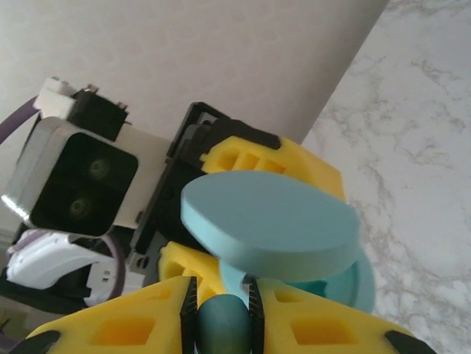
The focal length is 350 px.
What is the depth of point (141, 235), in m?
0.168
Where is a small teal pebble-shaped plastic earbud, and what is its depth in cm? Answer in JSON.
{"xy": [225, 327], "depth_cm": 8.1}
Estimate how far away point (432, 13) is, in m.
0.544
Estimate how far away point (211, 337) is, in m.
0.081
